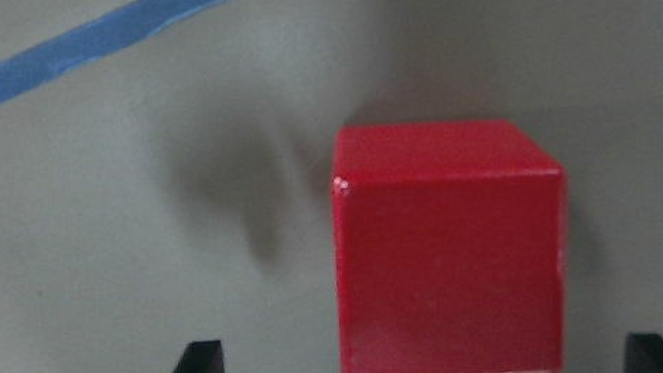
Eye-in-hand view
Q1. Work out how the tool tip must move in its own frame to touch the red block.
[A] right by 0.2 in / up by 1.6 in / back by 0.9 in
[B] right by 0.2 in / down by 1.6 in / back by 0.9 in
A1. A

